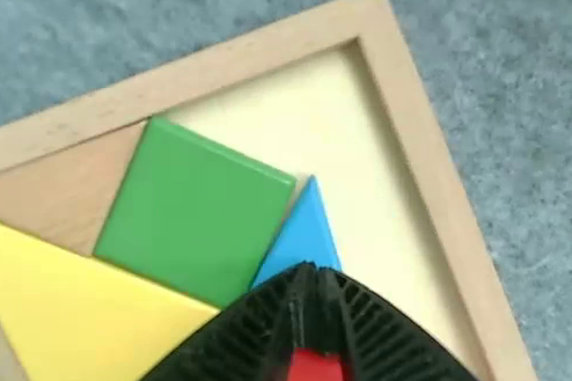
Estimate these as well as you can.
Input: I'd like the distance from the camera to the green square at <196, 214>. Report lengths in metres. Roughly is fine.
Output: 0.12 m
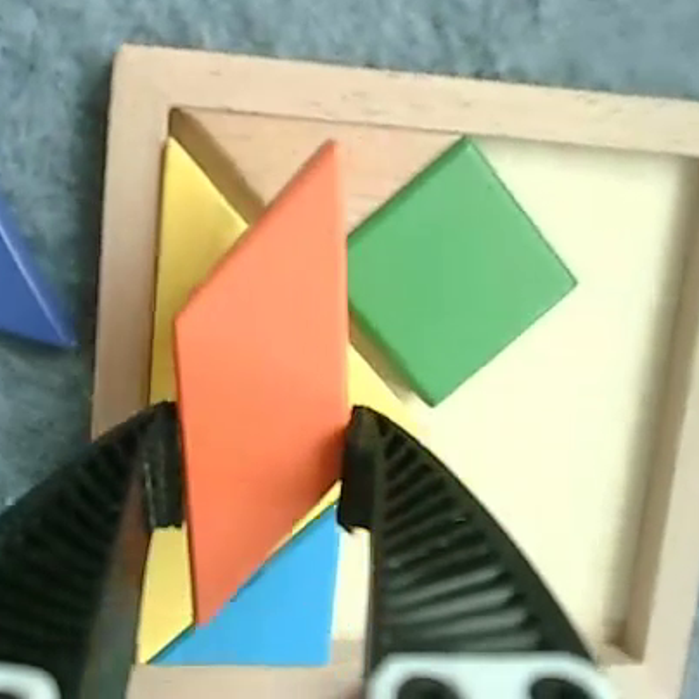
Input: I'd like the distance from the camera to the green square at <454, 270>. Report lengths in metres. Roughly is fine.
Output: 0.14 m
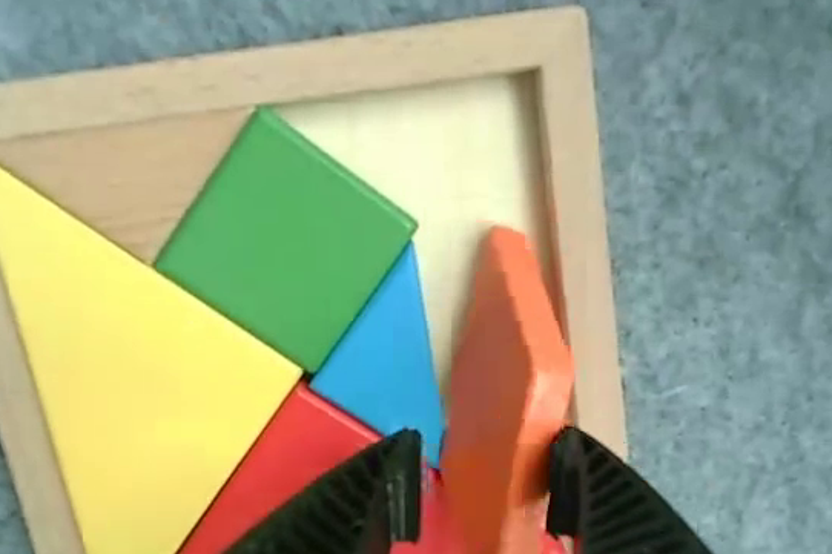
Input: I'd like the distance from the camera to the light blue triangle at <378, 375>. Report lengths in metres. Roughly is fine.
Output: 0.13 m
